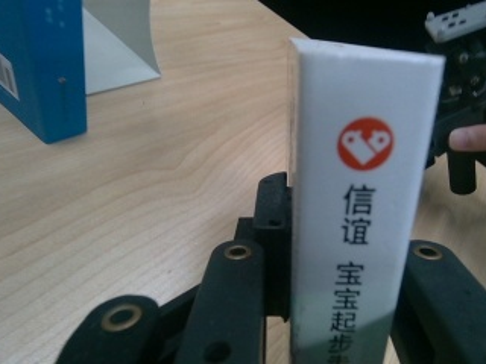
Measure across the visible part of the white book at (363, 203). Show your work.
Real span: about 2.1 cm
Endpoints: (294, 201), (415, 206)
Apparent span = sqrt((415 - 294)^2 + (206 - 201)^2) = 121 px
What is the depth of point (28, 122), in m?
0.210
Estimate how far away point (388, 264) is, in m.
0.062
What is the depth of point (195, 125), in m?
0.281
